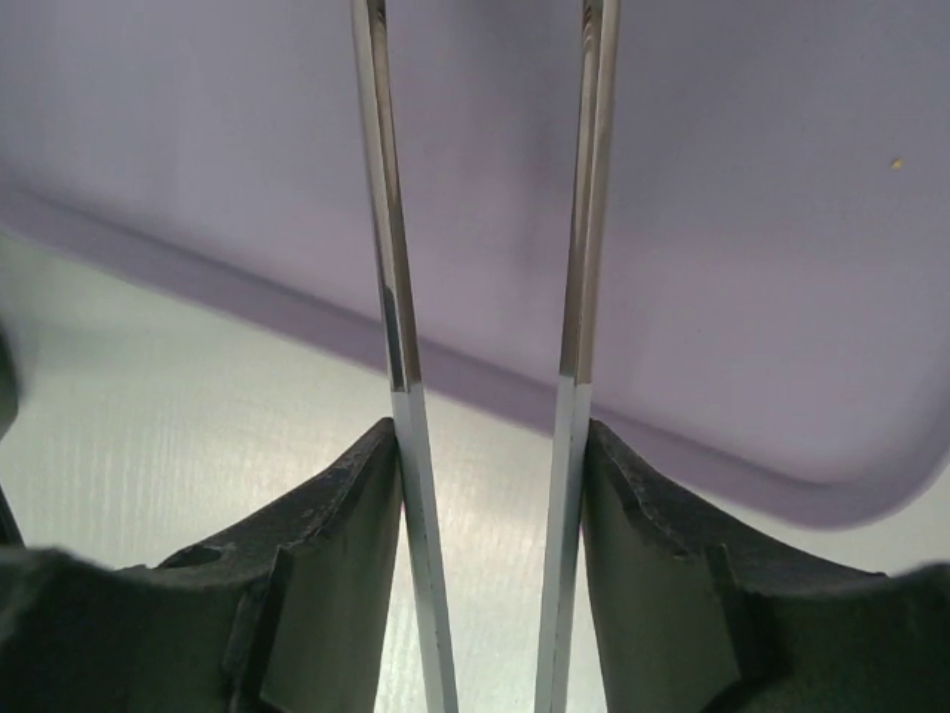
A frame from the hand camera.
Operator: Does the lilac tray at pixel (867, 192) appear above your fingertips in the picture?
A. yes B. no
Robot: A
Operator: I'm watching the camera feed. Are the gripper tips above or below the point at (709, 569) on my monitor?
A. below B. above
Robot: B
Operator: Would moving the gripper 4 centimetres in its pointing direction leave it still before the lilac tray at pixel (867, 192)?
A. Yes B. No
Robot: A
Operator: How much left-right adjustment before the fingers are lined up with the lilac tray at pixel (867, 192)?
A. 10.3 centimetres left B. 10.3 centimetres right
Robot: B
